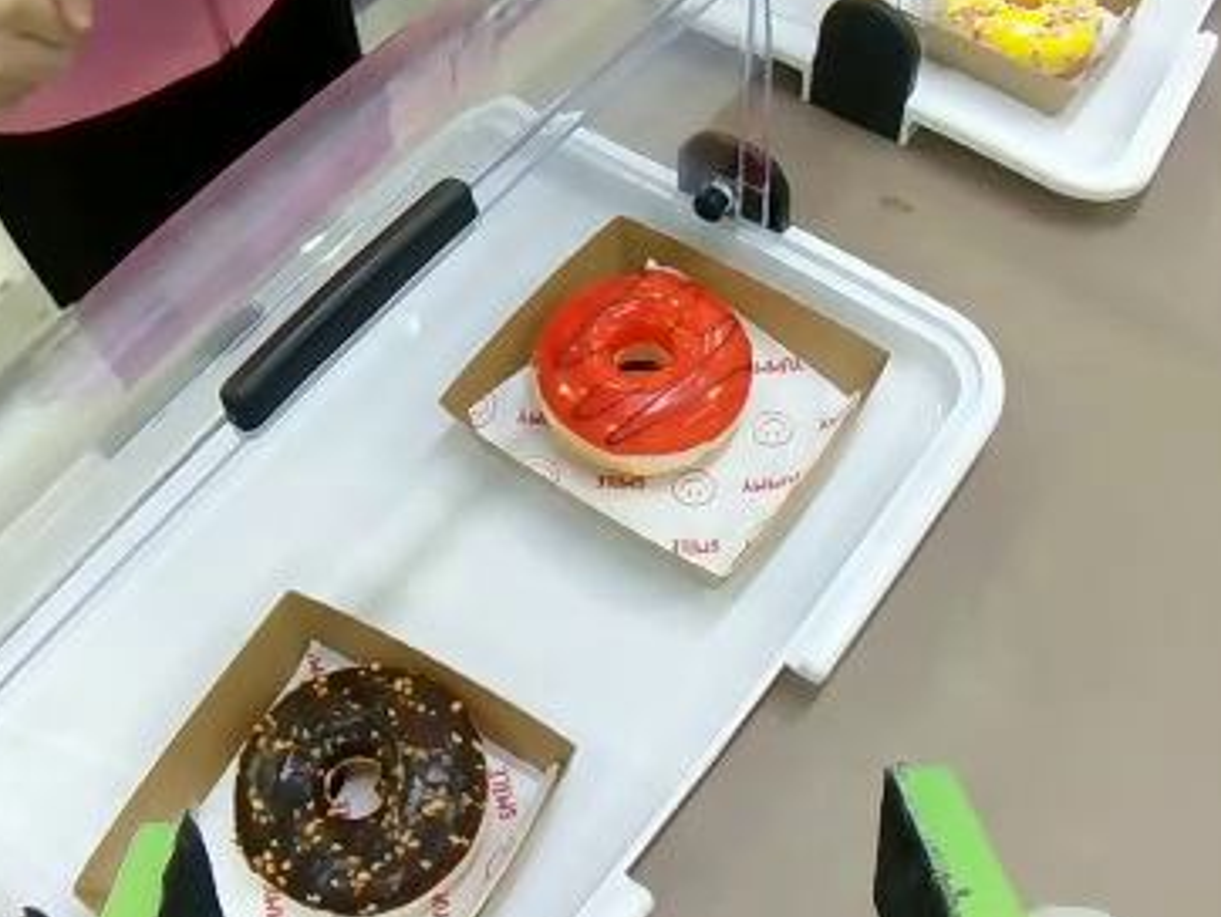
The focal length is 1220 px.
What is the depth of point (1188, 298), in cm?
53.7
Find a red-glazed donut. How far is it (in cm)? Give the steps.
Location: (645, 362)
Endpoints: (546, 406), (747, 339)
Size in the image = sqrt((747 - 546)^2 + (406 - 339)^2) = 212 px
Actual size ≈ 9.0 cm
Depth = focal length * actual size / size in the image = 1220 * 9.0 / 212 = 51.8 cm
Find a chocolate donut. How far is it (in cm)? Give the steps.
Location: (376, 716)
Endpoints: (360, 665), (360, 915)
Size in the image = 915 - 665 = 250 px
Actual size ≈ 9.0 cm
Depth = focal length * actual size / size in the image = 1220 * 9.0 / 250 = 43.9 cm
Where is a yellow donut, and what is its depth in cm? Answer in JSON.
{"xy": [1023, 8], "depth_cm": 61.0}
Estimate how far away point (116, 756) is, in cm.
46.1
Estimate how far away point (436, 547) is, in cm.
49.7
